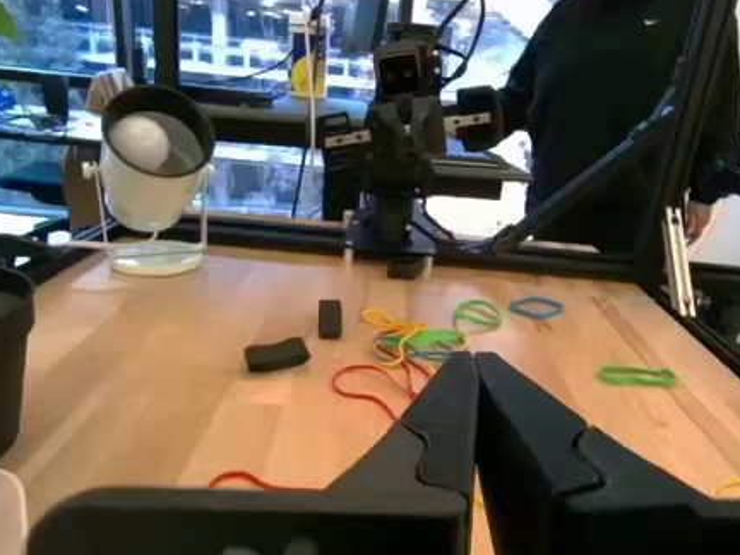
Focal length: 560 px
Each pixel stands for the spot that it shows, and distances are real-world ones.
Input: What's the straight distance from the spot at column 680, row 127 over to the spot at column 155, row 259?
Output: 0.667 m.
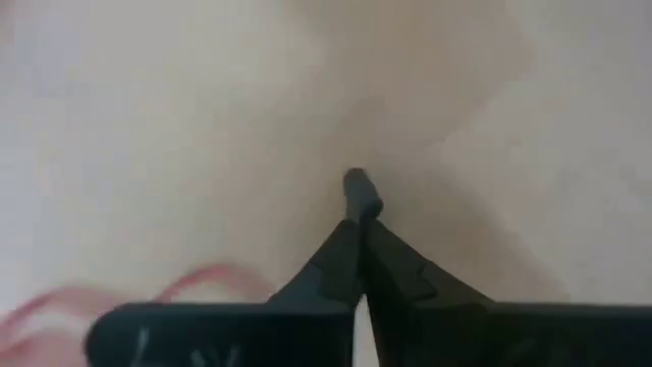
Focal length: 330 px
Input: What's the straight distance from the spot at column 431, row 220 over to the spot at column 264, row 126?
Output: 0.069 m.
